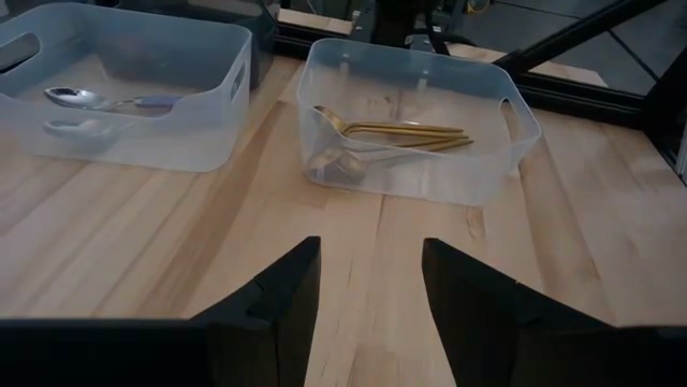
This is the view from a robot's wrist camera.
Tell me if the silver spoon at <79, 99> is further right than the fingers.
No

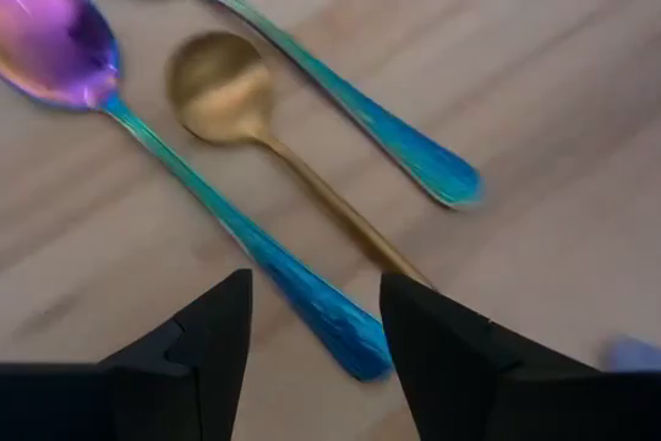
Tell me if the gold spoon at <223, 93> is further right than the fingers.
No

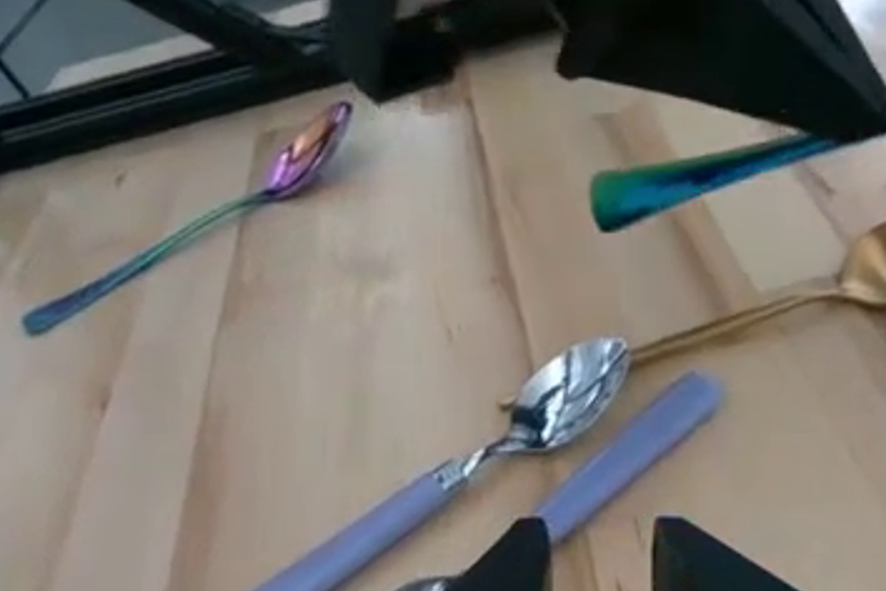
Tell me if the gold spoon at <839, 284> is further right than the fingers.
Yes

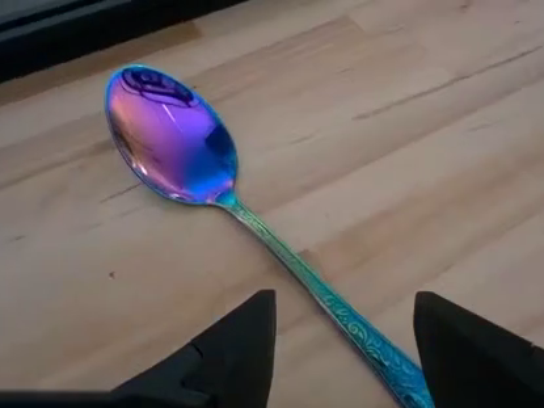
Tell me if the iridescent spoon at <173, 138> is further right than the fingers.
No

